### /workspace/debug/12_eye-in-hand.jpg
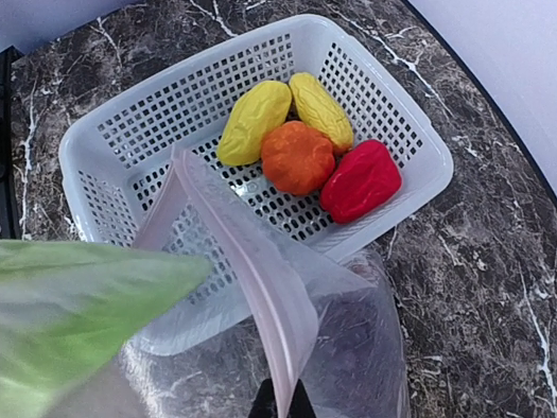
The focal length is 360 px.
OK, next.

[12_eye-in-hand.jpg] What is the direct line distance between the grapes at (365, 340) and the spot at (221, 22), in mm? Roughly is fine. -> 506
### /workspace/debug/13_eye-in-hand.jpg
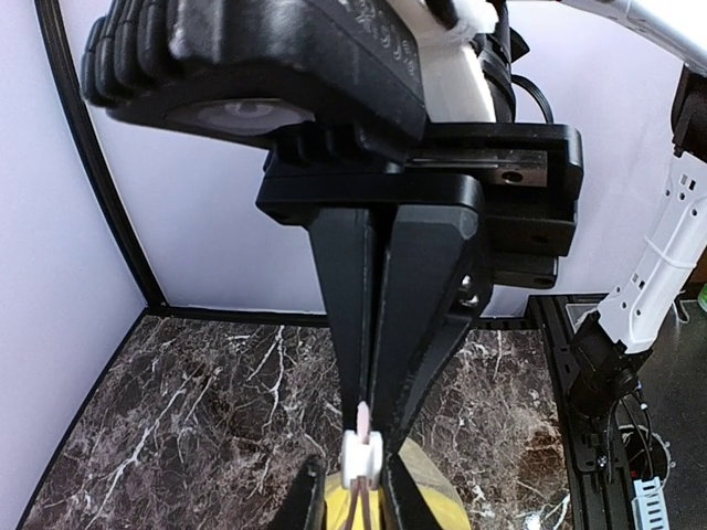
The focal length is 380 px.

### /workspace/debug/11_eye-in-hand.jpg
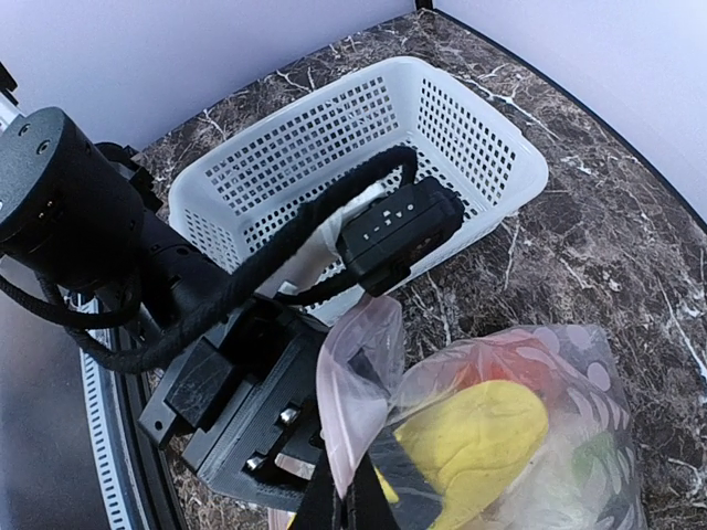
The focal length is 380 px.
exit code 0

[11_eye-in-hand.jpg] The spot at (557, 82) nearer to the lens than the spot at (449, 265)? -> no
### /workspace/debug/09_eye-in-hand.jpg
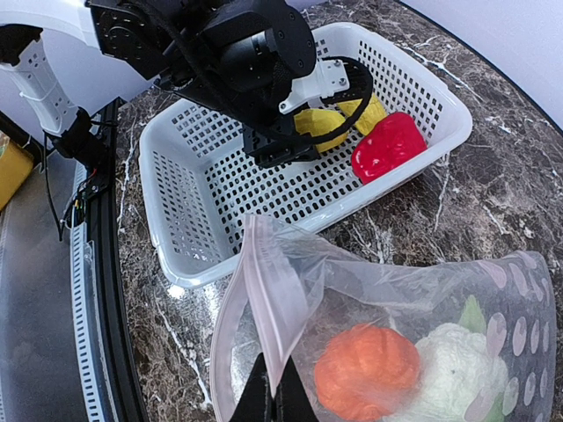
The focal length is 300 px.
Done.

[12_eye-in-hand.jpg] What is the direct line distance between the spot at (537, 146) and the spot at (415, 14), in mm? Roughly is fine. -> 307
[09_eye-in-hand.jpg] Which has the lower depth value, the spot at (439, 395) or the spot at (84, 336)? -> spot at (439, 395)
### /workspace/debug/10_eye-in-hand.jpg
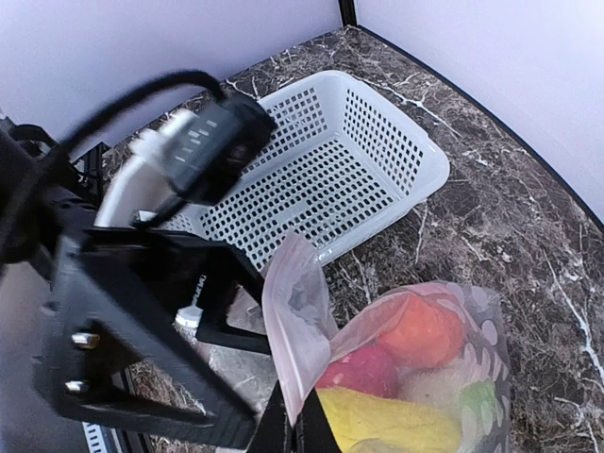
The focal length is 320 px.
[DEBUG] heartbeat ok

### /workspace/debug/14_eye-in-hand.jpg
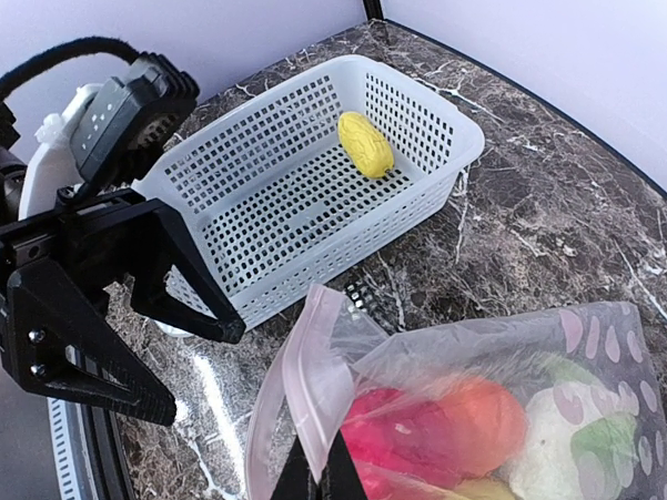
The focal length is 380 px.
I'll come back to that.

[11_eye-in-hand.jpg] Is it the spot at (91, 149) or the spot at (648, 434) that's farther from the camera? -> spot at (648, 434)
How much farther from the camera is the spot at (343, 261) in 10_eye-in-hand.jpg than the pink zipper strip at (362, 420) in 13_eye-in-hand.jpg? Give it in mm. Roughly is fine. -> 318
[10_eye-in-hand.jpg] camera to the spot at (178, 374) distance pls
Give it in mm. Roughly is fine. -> 86
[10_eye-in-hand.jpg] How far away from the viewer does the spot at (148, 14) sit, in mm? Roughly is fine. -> 538
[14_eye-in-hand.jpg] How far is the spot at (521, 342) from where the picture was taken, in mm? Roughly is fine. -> 238
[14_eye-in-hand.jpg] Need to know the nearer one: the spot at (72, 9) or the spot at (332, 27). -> spot at (72, 9)
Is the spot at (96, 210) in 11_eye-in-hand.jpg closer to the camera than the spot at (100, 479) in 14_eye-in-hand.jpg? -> yes
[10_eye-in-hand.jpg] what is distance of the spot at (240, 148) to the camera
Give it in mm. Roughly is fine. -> 141
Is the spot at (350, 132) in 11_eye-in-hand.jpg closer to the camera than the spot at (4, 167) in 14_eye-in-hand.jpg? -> no
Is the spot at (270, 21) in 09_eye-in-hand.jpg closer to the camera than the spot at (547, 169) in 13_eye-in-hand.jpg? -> no
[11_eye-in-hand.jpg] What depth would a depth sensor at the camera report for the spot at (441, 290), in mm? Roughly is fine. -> 384
